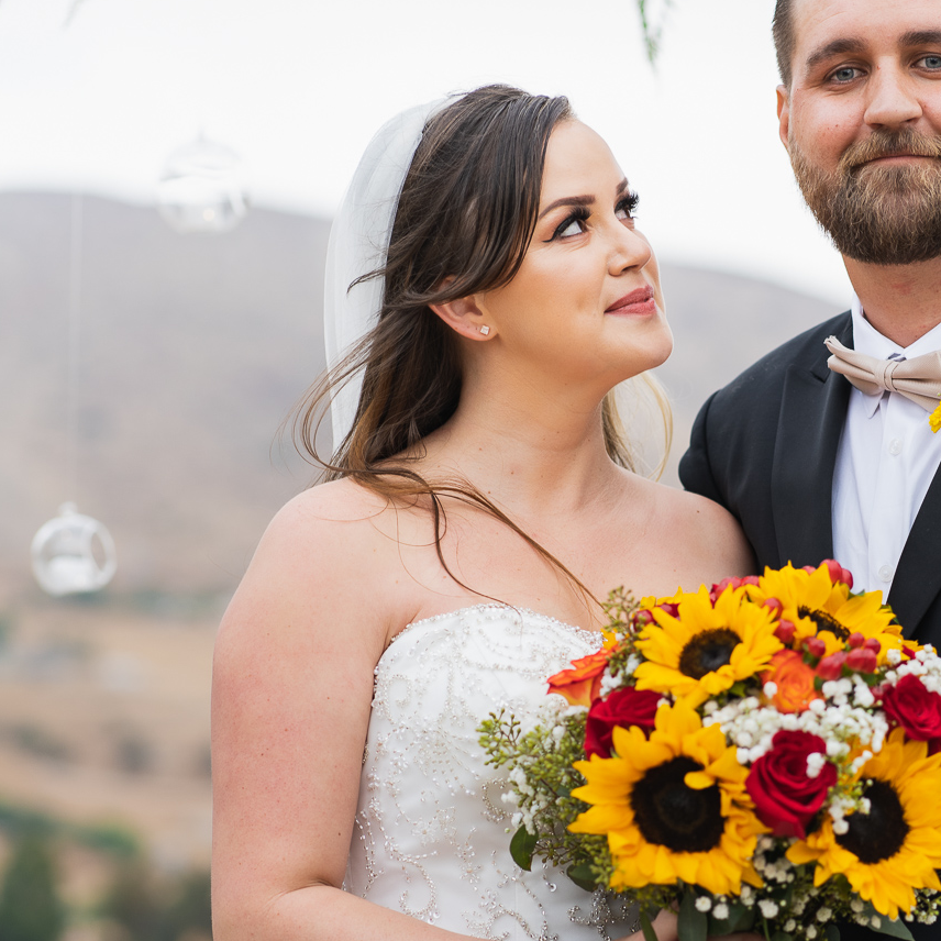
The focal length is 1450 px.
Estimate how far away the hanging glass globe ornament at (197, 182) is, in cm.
465.6
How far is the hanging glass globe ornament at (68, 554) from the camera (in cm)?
510.5
